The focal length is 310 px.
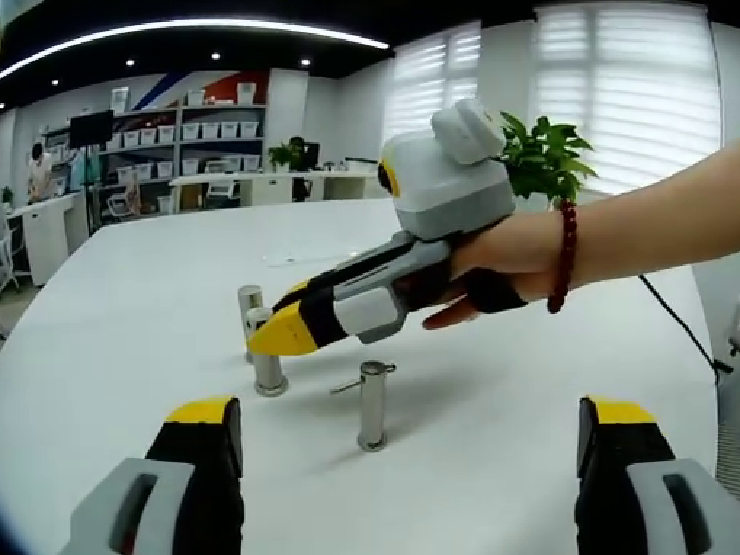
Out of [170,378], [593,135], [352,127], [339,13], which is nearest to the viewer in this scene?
[170,378]

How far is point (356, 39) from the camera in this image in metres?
3.21

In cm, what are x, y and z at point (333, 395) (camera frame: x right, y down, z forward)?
(-2.8, 8.8, 21.5)

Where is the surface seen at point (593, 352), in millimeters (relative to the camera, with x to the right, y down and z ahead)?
(236, 84, 257)

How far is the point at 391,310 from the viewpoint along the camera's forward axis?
0.16 meters

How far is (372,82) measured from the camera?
4.29m

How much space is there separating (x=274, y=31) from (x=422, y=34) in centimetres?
227.1

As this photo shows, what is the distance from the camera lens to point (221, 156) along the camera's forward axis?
4.29 m

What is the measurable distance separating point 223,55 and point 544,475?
602.6 cm

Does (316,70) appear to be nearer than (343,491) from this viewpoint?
No

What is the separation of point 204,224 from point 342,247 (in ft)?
1.39

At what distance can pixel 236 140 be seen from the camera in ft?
14.17

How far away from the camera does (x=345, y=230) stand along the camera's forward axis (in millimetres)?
701

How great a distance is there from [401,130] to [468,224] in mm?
4197

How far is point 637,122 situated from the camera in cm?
138.8

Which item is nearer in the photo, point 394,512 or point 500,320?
point 394,512

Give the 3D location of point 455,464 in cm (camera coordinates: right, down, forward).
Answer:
(4.9, 11.5, 15.7)

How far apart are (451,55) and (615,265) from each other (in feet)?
12.73

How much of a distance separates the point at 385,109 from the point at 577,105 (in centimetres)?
292.4

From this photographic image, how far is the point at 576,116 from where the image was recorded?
72.19 inches

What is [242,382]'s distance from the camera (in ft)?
0.72

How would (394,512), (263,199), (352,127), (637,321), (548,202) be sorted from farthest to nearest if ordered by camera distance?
(352,127), (263,199), (548,202), (637,321), (394,512)

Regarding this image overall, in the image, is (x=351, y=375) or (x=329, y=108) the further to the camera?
(x=329, y=108)
